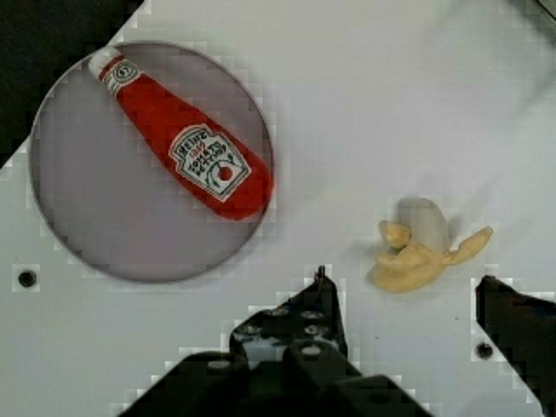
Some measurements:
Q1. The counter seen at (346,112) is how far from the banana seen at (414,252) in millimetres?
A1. 160 millimetres

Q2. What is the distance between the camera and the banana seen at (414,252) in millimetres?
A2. 535 millimetres

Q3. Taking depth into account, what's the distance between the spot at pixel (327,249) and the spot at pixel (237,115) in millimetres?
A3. 164 millimetres

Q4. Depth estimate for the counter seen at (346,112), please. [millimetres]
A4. 551 millimetres

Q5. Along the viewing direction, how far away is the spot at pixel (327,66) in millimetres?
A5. 549 millimetres

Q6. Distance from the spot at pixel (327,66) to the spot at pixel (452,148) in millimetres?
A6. 154 millimetres

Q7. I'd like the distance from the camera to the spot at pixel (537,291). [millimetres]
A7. 544 millimetres

